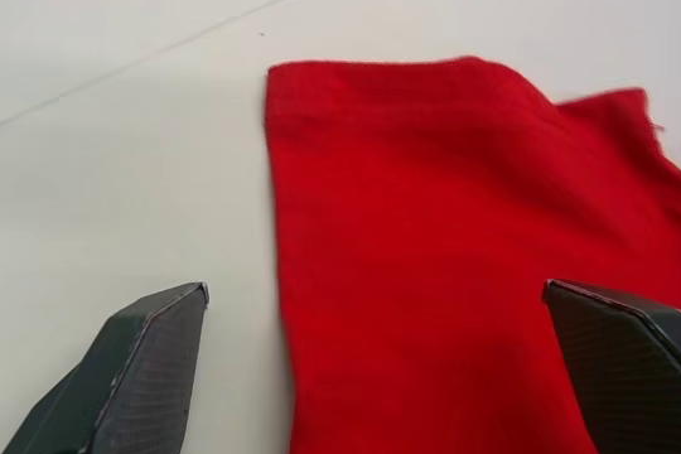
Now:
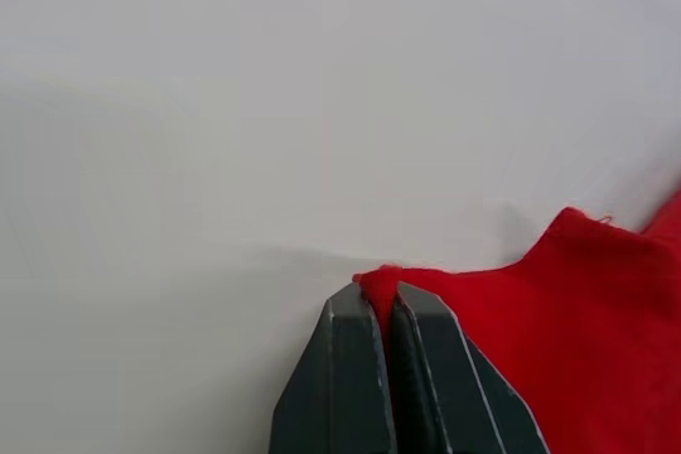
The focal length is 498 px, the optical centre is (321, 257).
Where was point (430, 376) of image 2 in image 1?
on the gripper
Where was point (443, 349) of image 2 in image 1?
on the gripper
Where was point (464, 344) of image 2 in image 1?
on the gripper
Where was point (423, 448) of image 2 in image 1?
on the gripper
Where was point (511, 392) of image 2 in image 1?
on the gripper
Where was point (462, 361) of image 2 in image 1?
on the gripper
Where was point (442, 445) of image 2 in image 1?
on the gripper
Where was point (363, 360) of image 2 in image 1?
on the gripper
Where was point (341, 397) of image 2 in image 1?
on the gripper
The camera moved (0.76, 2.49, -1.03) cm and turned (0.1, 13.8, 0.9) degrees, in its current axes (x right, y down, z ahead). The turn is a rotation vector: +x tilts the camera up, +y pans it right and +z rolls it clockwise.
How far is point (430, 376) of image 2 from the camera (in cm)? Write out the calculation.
Same point in image 1: it moves with the camera, so can't triangulate
Depth ≈ 6.4 cm
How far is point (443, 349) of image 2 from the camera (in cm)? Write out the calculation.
Same point in image 1: it moves with the camera, so can't triangulate
Depth ≈ 6.8 cm
